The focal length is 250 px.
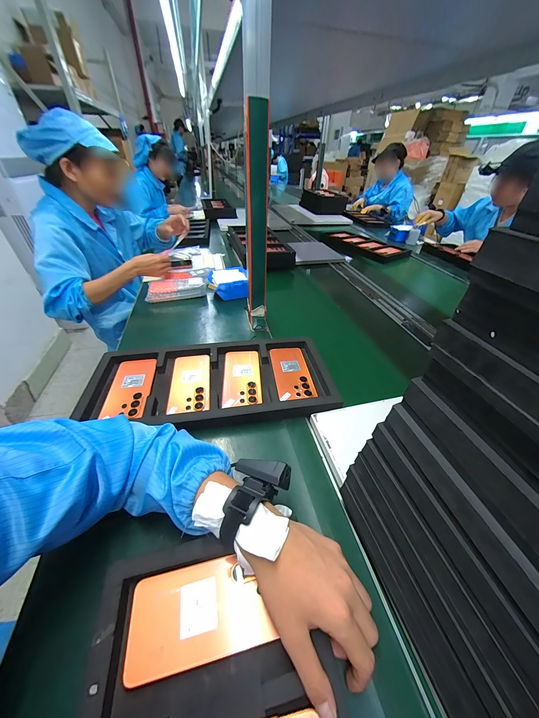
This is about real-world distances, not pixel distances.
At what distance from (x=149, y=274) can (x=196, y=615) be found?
2.760 ft

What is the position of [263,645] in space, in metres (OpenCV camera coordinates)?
(-0.006, 0.284, 0.247)

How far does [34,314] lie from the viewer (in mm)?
1411

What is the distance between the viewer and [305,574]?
0.239 meters

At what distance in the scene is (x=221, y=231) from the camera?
59.51 inches

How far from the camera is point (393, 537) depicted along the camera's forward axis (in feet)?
0.853

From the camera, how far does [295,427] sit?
0.468 meters

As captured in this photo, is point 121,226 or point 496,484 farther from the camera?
point 121,226

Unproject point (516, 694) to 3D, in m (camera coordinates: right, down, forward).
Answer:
(0.160, 0.219, 0.162)

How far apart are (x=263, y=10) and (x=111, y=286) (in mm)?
691

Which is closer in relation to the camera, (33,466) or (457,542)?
(457,542)

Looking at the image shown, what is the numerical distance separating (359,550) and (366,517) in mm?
49

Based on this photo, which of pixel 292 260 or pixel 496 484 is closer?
pixel 496 484

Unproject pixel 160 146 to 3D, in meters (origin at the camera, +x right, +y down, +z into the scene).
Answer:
(-0.740, -1.443, 1.702)

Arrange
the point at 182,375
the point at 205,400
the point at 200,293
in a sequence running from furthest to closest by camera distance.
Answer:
the point at 200,293 → the point at 182,375 → the point at 205,400

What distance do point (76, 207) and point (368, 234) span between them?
5.603 feet

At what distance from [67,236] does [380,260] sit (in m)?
1.350

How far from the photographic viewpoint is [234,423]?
0.453 meters

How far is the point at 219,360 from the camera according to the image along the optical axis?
1.908 feet

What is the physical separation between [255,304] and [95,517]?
0.542 meters

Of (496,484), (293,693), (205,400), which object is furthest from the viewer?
(205,400)

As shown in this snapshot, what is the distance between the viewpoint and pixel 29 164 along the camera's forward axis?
153.0 centimetres

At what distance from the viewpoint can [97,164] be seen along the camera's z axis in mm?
750
